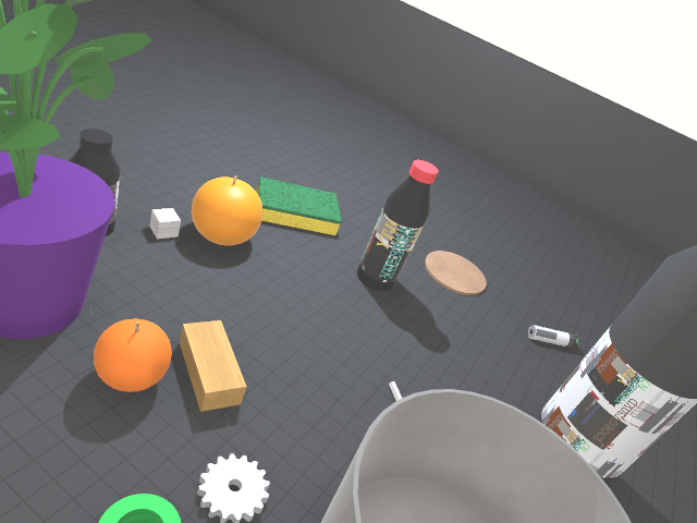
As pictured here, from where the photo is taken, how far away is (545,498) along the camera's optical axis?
1.404 ft

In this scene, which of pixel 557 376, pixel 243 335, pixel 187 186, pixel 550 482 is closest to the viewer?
pixel 550 482

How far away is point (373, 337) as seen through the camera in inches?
24.04

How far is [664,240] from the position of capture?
1052 mm

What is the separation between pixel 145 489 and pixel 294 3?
1.169 m

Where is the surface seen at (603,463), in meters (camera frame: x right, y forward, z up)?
(0.228, 0.486, -0.180)

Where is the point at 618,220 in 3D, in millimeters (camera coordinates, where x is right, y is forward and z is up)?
(536, 1083, 81)

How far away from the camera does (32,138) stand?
0.376m

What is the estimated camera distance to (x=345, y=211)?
813 millimetres

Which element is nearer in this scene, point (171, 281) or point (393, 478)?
point (393, 478)

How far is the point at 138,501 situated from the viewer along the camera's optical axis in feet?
1.219

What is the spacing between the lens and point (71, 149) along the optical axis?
71.2cm

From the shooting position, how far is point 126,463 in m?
0.409

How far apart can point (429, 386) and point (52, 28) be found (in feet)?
1.490

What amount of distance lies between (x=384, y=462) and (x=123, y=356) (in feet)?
0.740

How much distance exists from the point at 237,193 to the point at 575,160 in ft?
2.468

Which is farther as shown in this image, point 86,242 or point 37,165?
point 37,165
